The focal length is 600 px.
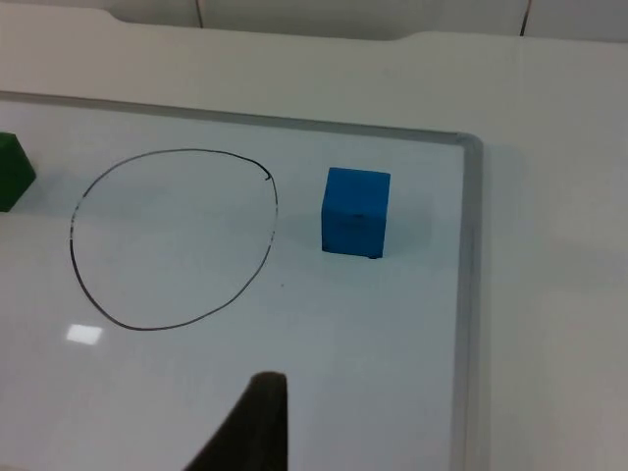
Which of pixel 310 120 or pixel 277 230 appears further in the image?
pixel 310 120

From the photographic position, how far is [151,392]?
0.41 metres

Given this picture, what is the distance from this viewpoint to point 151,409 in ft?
1.31

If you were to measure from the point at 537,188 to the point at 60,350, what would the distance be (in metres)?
0.41

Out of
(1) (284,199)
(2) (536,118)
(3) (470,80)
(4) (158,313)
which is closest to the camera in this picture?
(4) (158,313)

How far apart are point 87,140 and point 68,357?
0.819 ft

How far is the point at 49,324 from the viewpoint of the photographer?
450 millimetres

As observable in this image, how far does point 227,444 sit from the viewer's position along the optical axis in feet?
0.29

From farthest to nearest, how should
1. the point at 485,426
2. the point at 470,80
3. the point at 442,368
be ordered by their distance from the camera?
the point at 470,80, the point at 442,368, the point at 485,426

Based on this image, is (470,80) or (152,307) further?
(470,80)

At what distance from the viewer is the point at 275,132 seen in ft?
1.92

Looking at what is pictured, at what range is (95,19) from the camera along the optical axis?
0.76 metres

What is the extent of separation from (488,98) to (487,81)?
0.097ft

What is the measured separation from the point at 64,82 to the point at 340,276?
41.4 centimetres

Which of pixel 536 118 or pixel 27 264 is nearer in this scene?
pixel 27 264

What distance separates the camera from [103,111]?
0.62 meters

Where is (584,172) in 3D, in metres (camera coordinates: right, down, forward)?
(0.239, -0.071, 0.532)

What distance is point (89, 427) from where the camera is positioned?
39.4cm

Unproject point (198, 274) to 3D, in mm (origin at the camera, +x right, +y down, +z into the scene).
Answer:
(-90, 17, 473)

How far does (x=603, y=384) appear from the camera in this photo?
15.69 inches

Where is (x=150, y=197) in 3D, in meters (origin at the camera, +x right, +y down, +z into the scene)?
(-0.145, -0.049, 0.534)

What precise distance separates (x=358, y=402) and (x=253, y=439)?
1.031ft

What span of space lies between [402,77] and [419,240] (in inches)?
9.37
